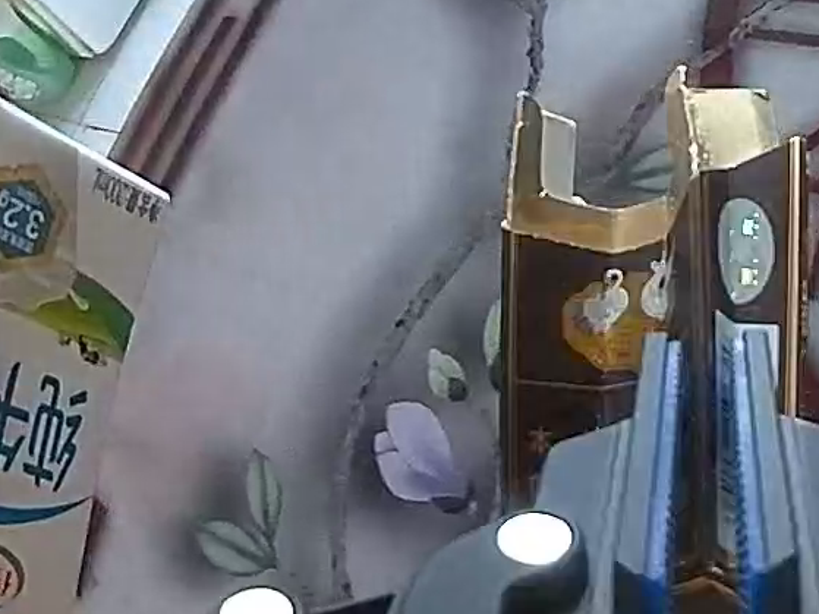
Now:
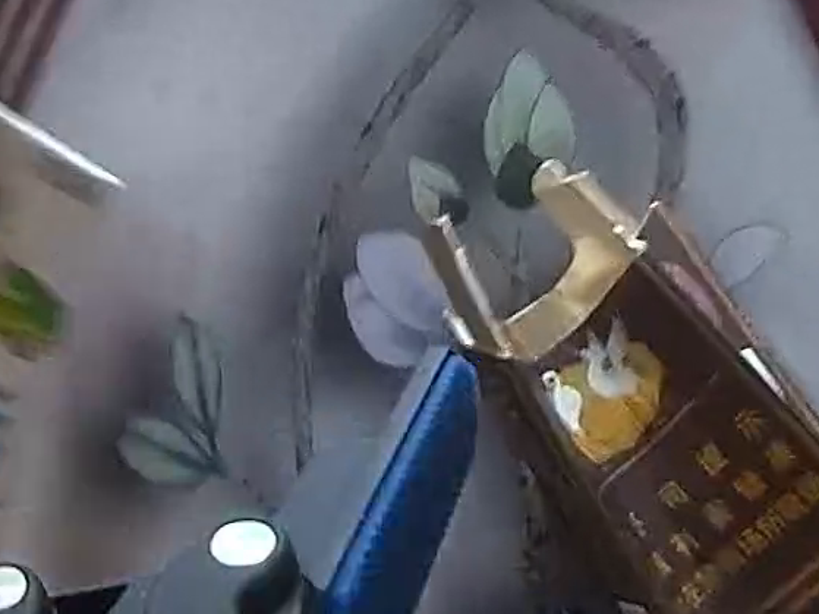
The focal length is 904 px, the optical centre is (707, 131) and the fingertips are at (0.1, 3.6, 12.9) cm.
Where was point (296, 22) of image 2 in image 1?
[345, 231]
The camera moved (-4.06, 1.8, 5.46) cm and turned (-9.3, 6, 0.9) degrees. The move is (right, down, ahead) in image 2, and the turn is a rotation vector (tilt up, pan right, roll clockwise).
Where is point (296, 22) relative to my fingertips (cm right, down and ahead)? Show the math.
In image 1: (345, 231)
Lens distortion: too large to triangulate
Depth ≈ 20.3 cm
Right of the camera ≈ -10.0 cm
Down from the camera ≈ -2.7 cm
From the fingertips = (right, down, depth) - fingertips = (-10.0, -2.7, 20.3) - (0.1, 3.6, 12.9) = (-10.1, -6.3, 7.4) cm
Between the fingers? no
